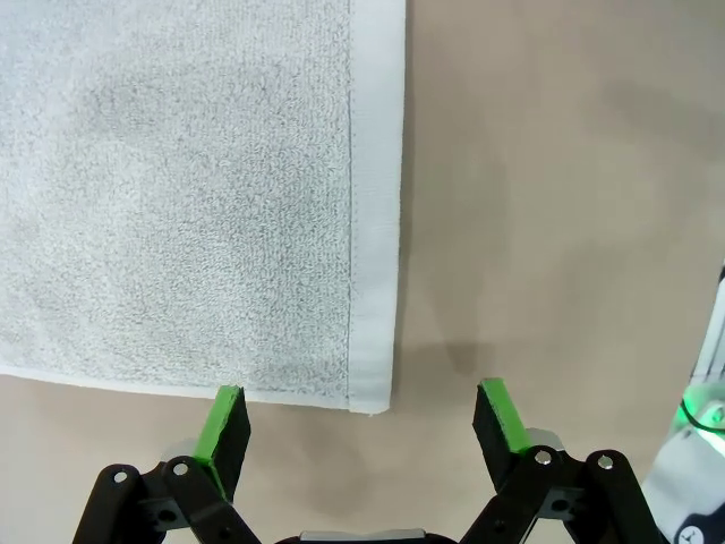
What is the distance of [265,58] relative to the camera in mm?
121

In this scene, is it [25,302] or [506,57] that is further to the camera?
[25,302]

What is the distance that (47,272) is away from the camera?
144 mm

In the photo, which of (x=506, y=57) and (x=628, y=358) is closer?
(x=506, y=57)

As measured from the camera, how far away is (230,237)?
0.460 feet

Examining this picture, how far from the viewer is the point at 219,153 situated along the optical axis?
0.430 ft

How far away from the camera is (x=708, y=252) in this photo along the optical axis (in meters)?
0.140

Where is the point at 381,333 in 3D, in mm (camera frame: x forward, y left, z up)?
(151, -7, -20)

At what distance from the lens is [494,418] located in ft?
0.377

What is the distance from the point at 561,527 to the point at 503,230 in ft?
0.601

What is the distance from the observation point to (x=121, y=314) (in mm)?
149

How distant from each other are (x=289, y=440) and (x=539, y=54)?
0.594ft

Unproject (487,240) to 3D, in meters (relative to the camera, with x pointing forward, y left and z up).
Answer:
(0.140, -0.045, 0.014)

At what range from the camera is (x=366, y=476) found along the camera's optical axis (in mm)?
173

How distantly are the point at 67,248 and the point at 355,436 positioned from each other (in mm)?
146

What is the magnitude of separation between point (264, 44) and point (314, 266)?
79 mm

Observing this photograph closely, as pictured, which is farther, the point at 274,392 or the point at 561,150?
the point at 274,392

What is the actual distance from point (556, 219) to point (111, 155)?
0.167 m

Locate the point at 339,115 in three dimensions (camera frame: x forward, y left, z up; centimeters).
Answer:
(12.8, 0.7, 5.4)

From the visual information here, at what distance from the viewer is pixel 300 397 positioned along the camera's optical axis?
159 mm

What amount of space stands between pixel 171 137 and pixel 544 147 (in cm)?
13.1
